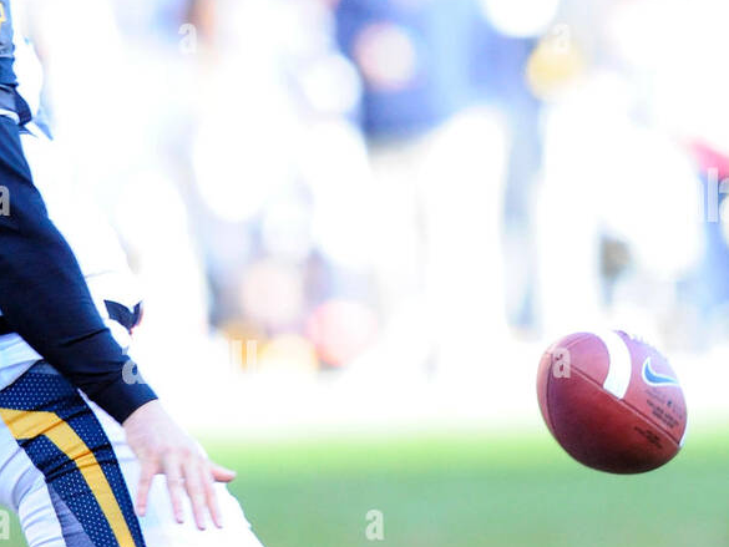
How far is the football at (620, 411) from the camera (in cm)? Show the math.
Edge pixels: (537, 400), (685, 400)
Real size ~ 25.0 cm
Apparent size = 685 - 537 = 148 px
Focal length ~ 4190 px
Distance = focal length * real size / apparent size = 4190 * 25.0 / 148 = 707.8 cm
